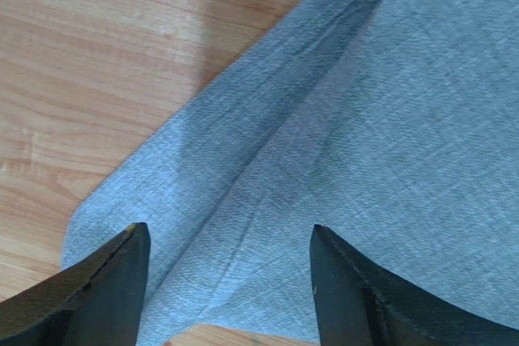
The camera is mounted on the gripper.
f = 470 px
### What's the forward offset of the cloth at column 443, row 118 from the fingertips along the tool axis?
About 2.8 cm along the axis.

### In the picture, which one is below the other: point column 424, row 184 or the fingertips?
In the picture, the fingertips are below point column 424, row 184.

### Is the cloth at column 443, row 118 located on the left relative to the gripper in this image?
No

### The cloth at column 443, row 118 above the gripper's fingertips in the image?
Yes.

